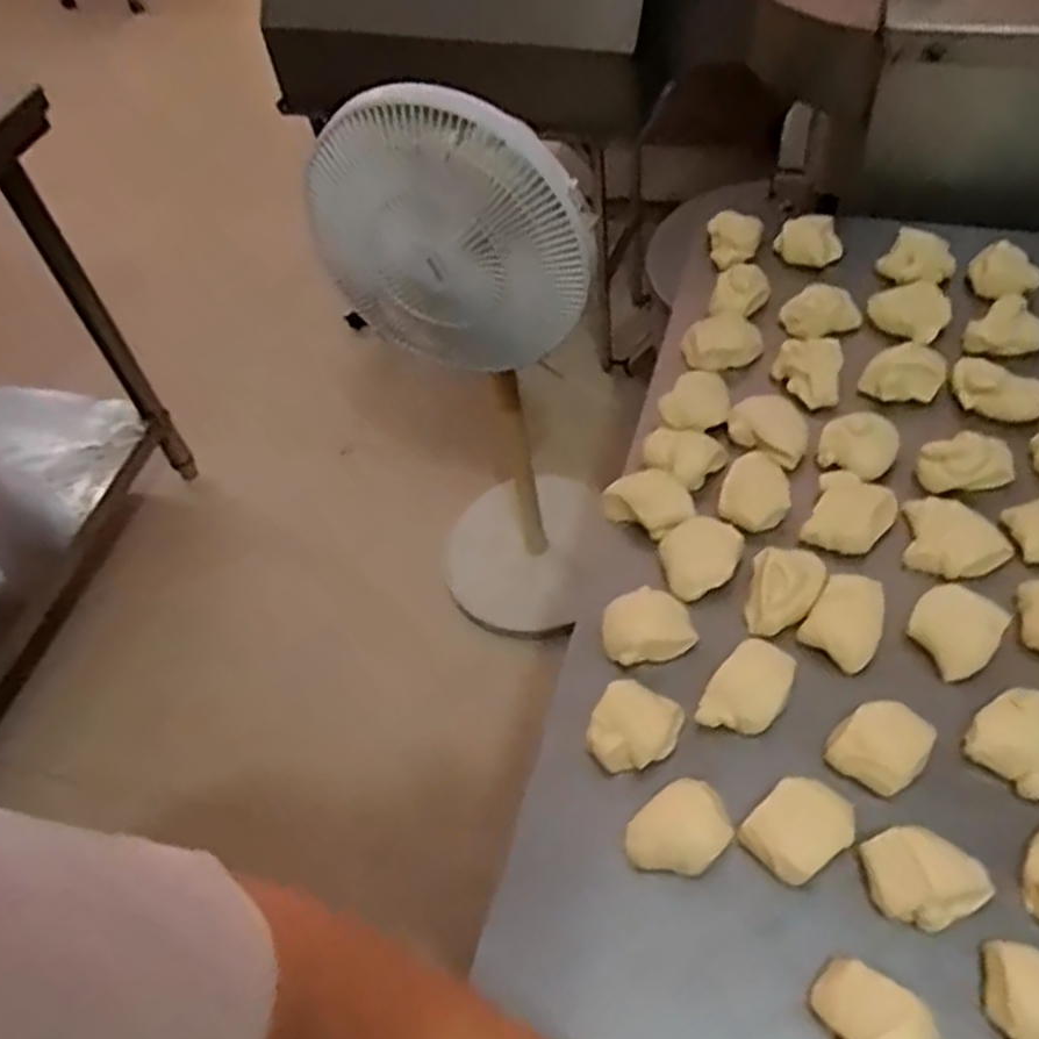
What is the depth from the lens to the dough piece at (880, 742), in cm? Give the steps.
Edge pixels: (842, 720), (921, 773)
True size across the line of sight ≈ 6.3 cm
Size in the image = sqrt((921 - 842)^2 + (773 - 720)^2) = 95 px
Focal length ≈ 890 px
Depth = focal length * true size / size in the image = 890 * 6.3 / 95 = 59.0 cm
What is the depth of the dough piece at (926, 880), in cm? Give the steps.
Edge pixels: (866, 882), (992, 882)
True size across the line of sight ≈ 7.6 cm
Size in the image = 992 - 866 = 126 px
Depth = focal length * true size / size in the image = 890 * 7.6 / 126 = 53.7 cm
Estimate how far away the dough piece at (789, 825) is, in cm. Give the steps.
Edge pixels: (836, 792), (766, 867)
True size across the line of sight ≈ 6.5 cm
Size in the image = sqrt((836 - 766)^2 + (867 - 792)^2) = 103 px
Depth = focal length * true size / size in the image = 890 * 6.5 / 103 = 56.2 cm
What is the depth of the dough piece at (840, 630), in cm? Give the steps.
Edge pixels: (878, 581), (830, 659)
True size across the line of sight ≈ 6.7 cm
Size in the image = sqrt((878 - 830)^2 + (659 - 581)^2) = 92 px
Depth = focal length * true size / size in the image = 890 * 6.7 / 92 = 64.8 cm
